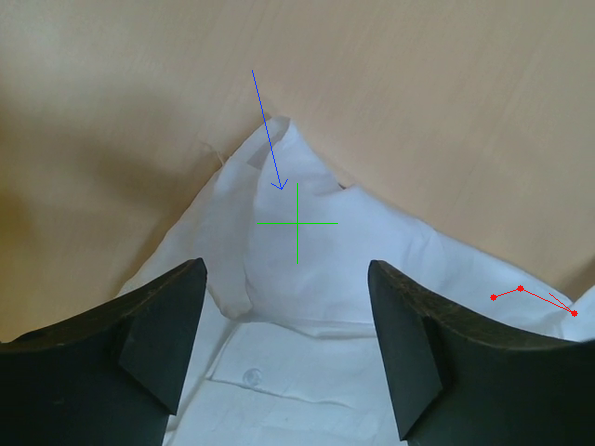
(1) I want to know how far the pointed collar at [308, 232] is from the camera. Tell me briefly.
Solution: The camera sees the pointed collar at [308, 232] at a depth of 219 mm.
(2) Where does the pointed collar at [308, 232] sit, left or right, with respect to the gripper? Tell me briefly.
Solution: Compared with the jaws, the pointed collar at [308, 232] is off to the right.
